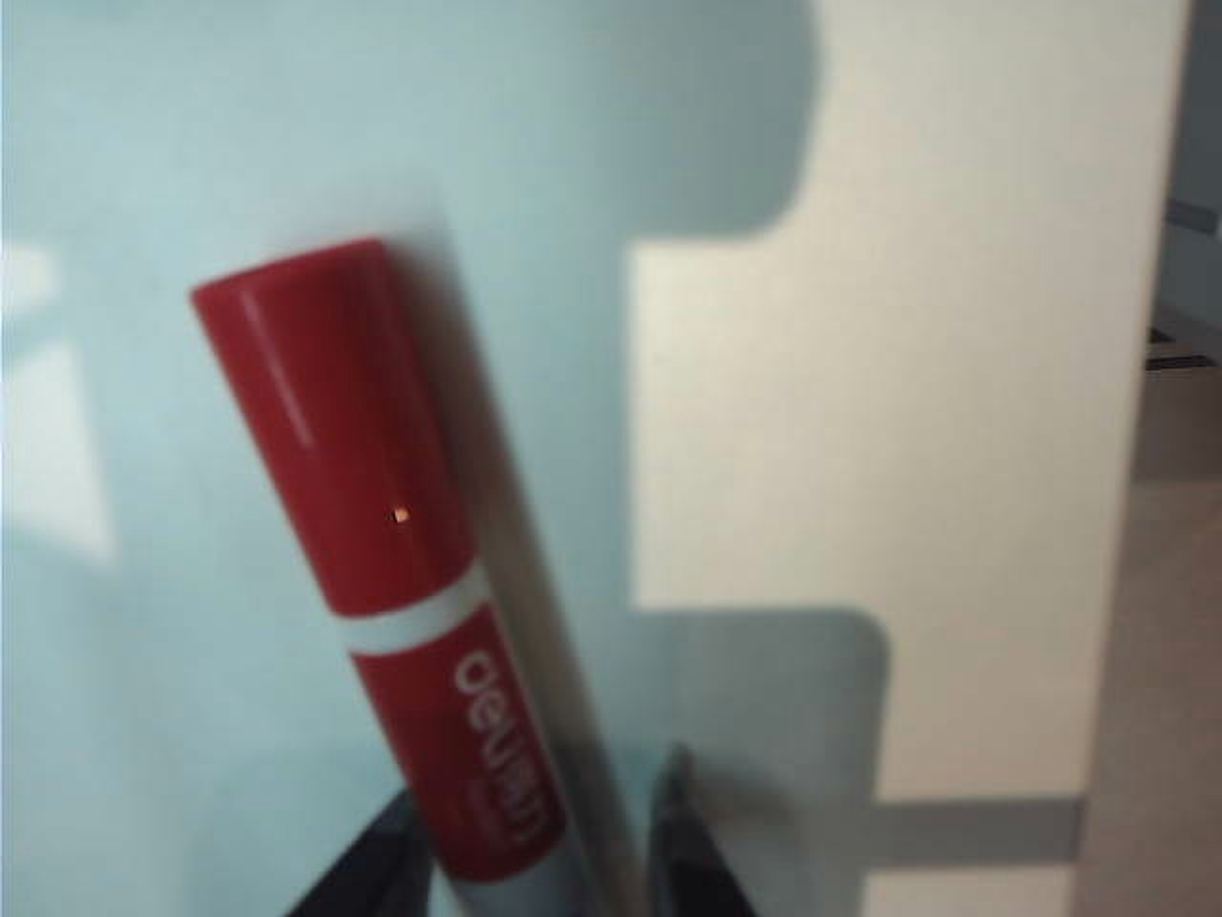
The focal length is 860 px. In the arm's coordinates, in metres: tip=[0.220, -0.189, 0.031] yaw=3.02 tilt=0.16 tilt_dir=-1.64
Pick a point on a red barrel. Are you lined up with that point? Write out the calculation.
Red barrel: pixel (392, 575)
Spot straight below the gripper: (542, 808)
Error right in the picture ≈ -0.011 m
Error up in the picture ≈ 0.033 m
Picture right, in the arm's axes = (cos(yaw), sin(yaw)) = (cos(3.02), sin(3.02)) = (-0.993, 0.121)
Picture up, in the arm's axes = (-sin(yaw), cos(yaw)) = (-0.121, -0.993)
Move = error right × picture right + error up × picture up = -0.011 × (-0.993, 0.121) + 0.033 × (-0.121, -0.993) = (0.007, -0.034) m
New position = tip + move = (0.220, -0.189) + (0.007, -0.034) = (0.227, -0.223) m
Distance to move = √(0.007² + (-0.034)²) = 0.035 m
Lined up (within 0.02 m)? 0.035 ≥ 0.02, so no
